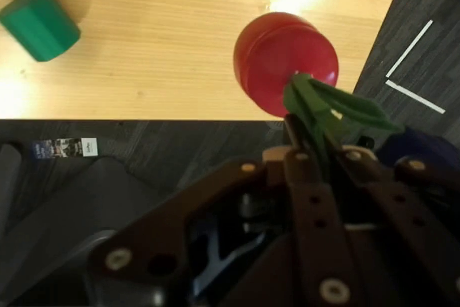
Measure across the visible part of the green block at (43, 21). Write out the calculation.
Physical size ~ 3.7 cm
Edges: (18, 42), (61, 8)
Size in the image = sqrt((61 - 18)**2 + (42 - 8)**2) = 55 px
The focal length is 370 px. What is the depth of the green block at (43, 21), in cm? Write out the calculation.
Depth = focal length * physical size / size in the image = 370 * 3.7 / 55 = 24.9 cm
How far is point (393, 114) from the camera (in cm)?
182.1
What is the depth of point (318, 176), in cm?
11.3
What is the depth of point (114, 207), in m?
1.174
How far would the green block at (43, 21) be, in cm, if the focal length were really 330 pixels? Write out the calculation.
Depth = focal length * physical size / size in the image = 330 * 3.7 / 55 = 22.2 cm
